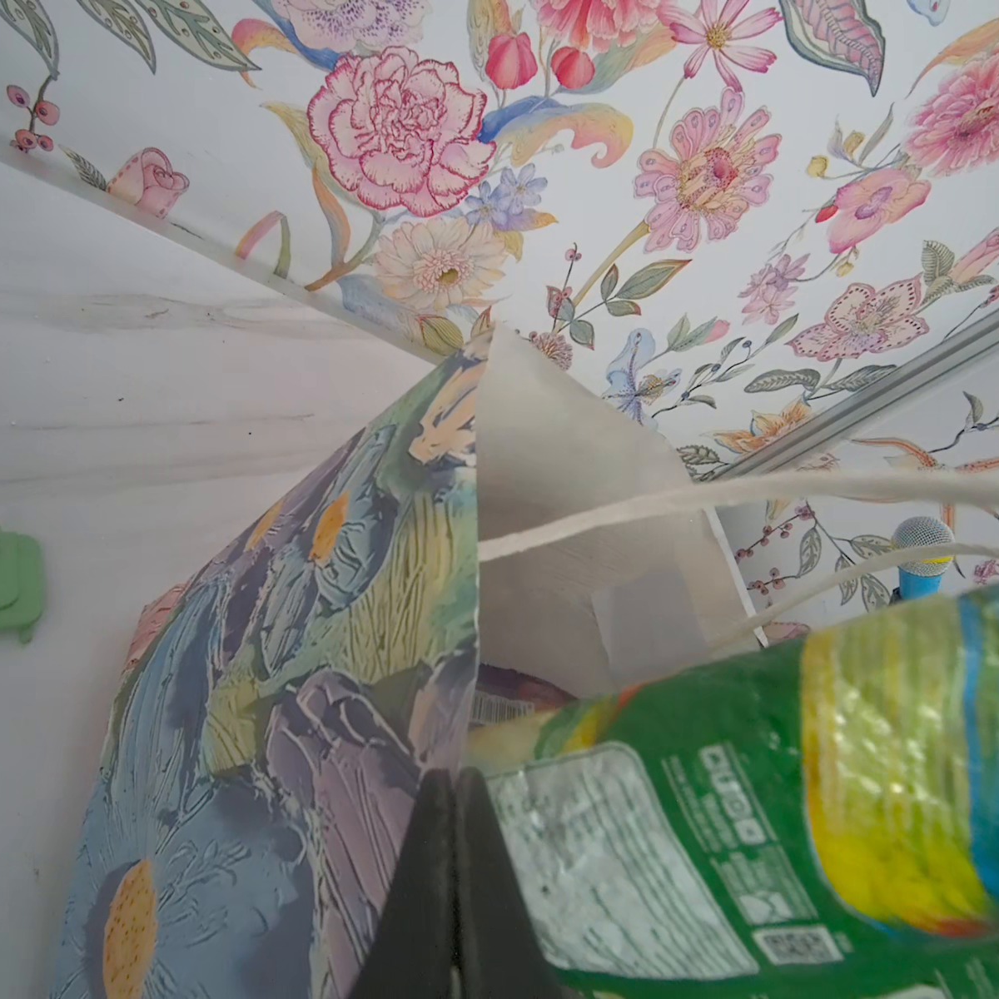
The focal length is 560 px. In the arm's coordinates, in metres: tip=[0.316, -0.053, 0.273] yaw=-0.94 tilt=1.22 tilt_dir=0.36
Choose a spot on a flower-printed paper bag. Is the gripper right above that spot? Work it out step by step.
Flower-printed paper bag: pixel (269, 735)
Going straight down, the gripper lands at: (116, 911)
Error right in the image ≈ -0.016 m (measured in the arm's xy plane; from this camera angle, the point appears right of the landing spot)
Error up in the image ≈ 0.020 m
Image right, in the arm's axes = (cos(yaw), sin(yaw)) = (cos(-0.94), sin(-0.94)) = (0.590, -0.808)
Image up, in the arm's axes = (-sin(yaw), cos(yaw)) = (0.808, 0.590)
Move = error right × image right + error up × image up = -0.016 × (0.590, -0.808) + 0.020 × (0.808, 0.590) = (0.007, 0.025) m
New position = tip + move = (0.316, -0.053) + (0.007, 0.025) = (0.323, -0.028) m
Distance to move = √(0.007² + 0.025²) = 0.026 m
Lined up (within 0.02 m)? 0.026 ≥ 0.02, so no
